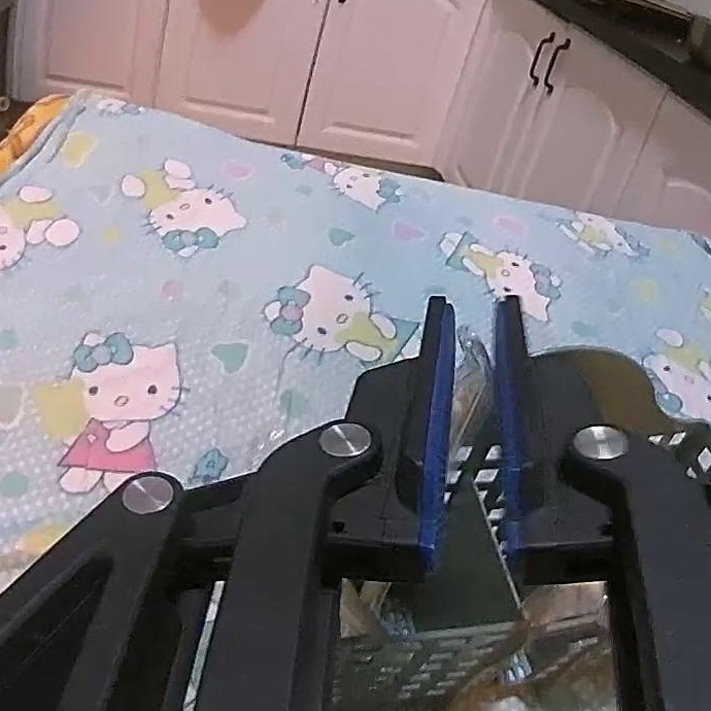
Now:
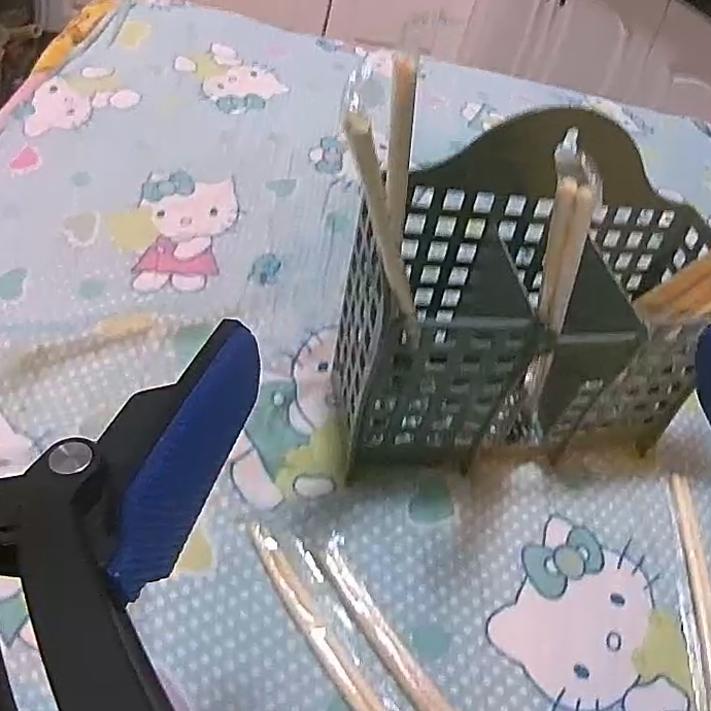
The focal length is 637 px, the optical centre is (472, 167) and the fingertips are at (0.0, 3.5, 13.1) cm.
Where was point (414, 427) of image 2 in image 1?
[379, 688]
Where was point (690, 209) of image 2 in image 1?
[706, 427]
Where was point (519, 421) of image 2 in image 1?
[503, 668]
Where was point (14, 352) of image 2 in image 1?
out of view
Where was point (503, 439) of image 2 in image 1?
[484, 685]
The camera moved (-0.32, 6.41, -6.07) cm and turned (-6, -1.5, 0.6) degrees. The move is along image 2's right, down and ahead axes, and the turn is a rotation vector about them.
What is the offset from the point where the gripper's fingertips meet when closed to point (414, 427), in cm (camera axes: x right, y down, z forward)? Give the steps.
In image 1: (379, 688)
Lens distortion: too large to triangulate
Depth ~ 25.6 cm
Right of the camera ~ -2.5 cm
Down from the camera ~ 11.2 cm
Offset = (right, down, depth) - fingertips = (-2.5, 11.2, 25.6) - (0.0, 3.5, 13.1) = (-2.5, 7.7, 12.5) cm
Would the fingertips close on that exact spot? no
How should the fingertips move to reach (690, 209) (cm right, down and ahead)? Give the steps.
In image 1: (706, 427)
Lens distortion: too large to triangulate
Depth ~ 31.7 cm
Right of the camera ~ 11.3 cm
Down from the camera ~ 2.2 cm
Offset = (right, down, depth) - fingertips = (11.3, 2.2, 31.7) - (0.0, 3.5, 13.1) = (11.3, -1.3, 18.6) cm
Would the fingertips close on that exact spot? no
